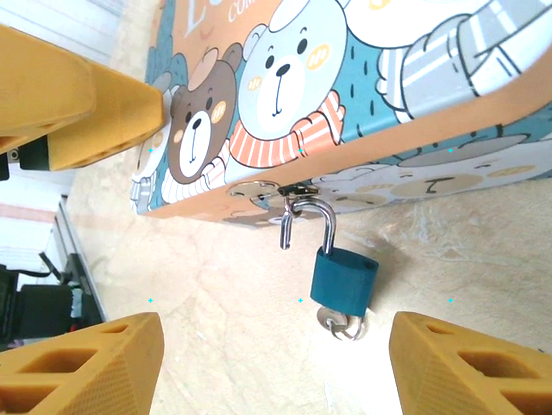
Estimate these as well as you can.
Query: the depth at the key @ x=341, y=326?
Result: 0.151 m
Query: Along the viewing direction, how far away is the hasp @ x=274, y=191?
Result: 0.113 m
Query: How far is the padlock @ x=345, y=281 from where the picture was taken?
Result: 0.129 m
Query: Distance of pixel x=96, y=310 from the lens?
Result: 0.390 m
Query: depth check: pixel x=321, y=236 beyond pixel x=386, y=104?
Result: Yes
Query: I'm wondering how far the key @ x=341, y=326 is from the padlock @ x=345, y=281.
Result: 0.033 m
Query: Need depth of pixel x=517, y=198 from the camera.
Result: 0.111 m
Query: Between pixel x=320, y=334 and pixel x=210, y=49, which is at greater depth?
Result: Pixel x=320, y=334
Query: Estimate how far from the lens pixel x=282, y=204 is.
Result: 0.133 m
